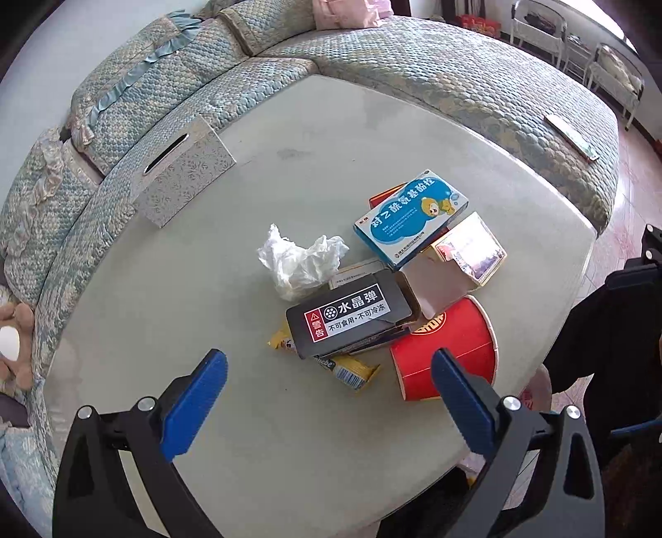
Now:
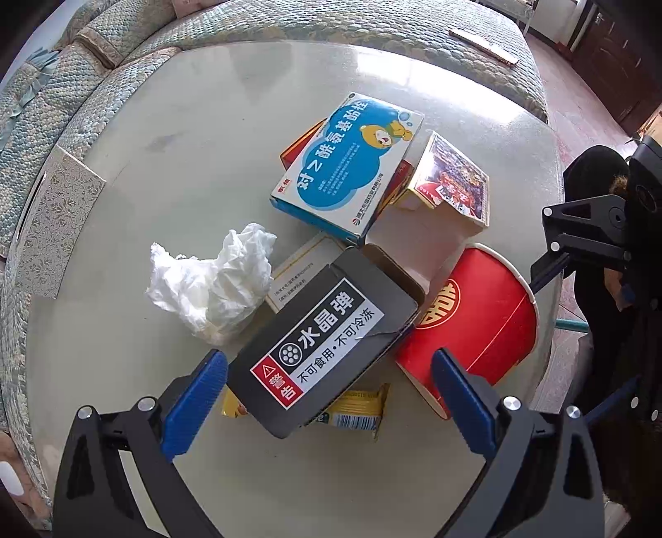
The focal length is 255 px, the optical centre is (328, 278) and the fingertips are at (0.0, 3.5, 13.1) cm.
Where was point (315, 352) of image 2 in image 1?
[344, 316]
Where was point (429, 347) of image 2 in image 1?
[411, 346]
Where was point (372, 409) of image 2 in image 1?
[363, 373]
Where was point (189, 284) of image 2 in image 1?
[286, 257]
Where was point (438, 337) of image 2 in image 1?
[419, 342]
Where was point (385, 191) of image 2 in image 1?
[422, 243]
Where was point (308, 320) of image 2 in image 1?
[348, 298]
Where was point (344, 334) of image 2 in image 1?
[364, 313]
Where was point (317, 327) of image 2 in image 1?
[351, 304]
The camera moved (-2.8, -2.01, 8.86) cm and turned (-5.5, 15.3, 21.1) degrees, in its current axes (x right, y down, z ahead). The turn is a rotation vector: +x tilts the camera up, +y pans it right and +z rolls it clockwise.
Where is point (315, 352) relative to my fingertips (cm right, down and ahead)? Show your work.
Same point in image 1: (344, 316)
Lens distortion: small
Corrected for the turn = (344, 316) rotated by (5.5, -15.3, -21.1) degrees = (285, 296)
Parallax in y = 296 - 352 = -56 px
Pixels from centre = 296 - 278 = 18 px
Depth = (focal length * move down - pixels from centre * move ahead) / parallax = (255 * (-2.01) - 18 * 8.86) / (-56) = (-512.55 - 159.48) / (-56) = -672.03 / (-56) = 12.0 cm
Right of the camera = (x - centre x) * depth / focal length = (315 - 328) * 12.0 / 255 = -0.6 cm
Down from the camera = (y - centre y) * depth / focal length = (352 - 278) * 12.0 / 255 = 3.5 cm
From the fingertips = (right, down, depth) - fingertips = (-0.6, 3.5, 12.0) - (0.0, 3.5, 13.1) = (-0.6, 0.0, -1.1) cm
Between the fingers? yes
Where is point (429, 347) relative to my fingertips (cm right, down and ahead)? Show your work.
Same point in image 1: (411, 346)
Lens distortion: small
Corrected for the turn = (411, 346) rotated by (5.5, -15.3, -21.1) degrees = (354, 298)
Parallax in x = 354 - 429 = -75 px
Pixels from centre = 354 - 328 = 26 px
Depth = (focal length * move right - pixels from centre * move ahead) / parallax = (255 * (-2.8) - 26 * 8.86) / (-75) = (-714 - 230.36) / (-75) = -944.36 / (-75) = 12.6 cm
Right of the camera ≈ 5.4 cm
Down from the camera ≈ 3.7 cm
From the fingertips = (right, down, depth) - fingertips = (5.4, 3.7, 12.6) - (0.0, 3.5, 13.1) = (5.4, 0.2, -0.5) cm
Between the fingers? no
